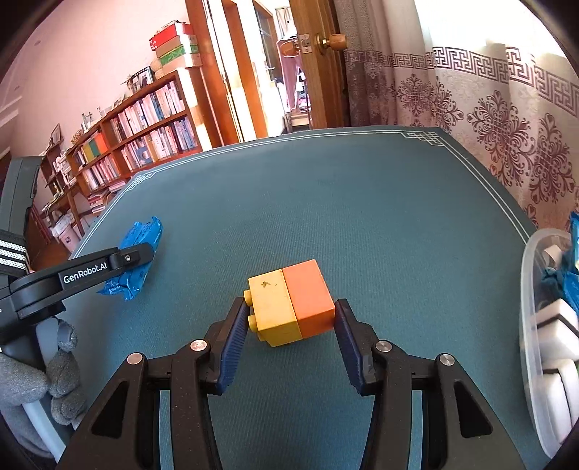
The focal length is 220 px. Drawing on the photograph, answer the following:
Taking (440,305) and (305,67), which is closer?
(440,305)

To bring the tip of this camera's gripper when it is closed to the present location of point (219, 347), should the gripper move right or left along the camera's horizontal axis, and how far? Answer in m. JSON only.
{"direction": "left", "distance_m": 0.028}

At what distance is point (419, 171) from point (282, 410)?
0.306 metres

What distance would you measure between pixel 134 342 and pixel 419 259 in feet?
0.865

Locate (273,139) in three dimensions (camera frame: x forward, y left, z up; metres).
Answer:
(0.417, 0.032, 0.215)

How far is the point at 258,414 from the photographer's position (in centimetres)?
10.7

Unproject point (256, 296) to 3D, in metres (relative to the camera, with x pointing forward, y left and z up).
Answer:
(0.112, 0.017, -0.027)

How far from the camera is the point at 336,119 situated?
60.7 centimetres

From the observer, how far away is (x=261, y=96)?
2.043 meters

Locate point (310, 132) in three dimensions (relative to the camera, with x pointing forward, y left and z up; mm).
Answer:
(410, -43, 228)

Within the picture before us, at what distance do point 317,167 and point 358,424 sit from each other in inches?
11.69

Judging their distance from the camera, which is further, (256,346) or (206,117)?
(206,117)

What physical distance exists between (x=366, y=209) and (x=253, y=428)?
0.215m

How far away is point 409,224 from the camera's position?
19.3 centimetres

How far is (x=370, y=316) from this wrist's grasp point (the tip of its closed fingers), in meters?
0.057

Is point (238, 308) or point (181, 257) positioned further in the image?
point (181, 257)

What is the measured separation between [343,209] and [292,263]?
0.083 m

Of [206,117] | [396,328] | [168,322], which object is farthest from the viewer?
[206,117]

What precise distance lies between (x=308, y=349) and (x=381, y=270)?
0.083 metres

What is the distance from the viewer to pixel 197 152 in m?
1.160

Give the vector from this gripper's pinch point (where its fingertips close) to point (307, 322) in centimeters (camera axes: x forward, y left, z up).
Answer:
(-2.6, -0.8, -0.1)

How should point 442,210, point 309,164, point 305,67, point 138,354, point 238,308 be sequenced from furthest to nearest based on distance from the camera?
point 305,67 > point 309,164 > point 442,210 > point 238,308 > point 138,354

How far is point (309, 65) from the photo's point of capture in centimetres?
42.0

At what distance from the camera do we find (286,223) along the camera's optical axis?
22.8cm

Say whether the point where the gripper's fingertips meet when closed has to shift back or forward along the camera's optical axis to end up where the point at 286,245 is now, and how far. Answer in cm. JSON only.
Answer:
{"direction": "forward", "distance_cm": 7.7}

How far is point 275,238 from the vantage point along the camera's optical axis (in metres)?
0.215

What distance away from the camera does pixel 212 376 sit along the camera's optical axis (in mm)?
65
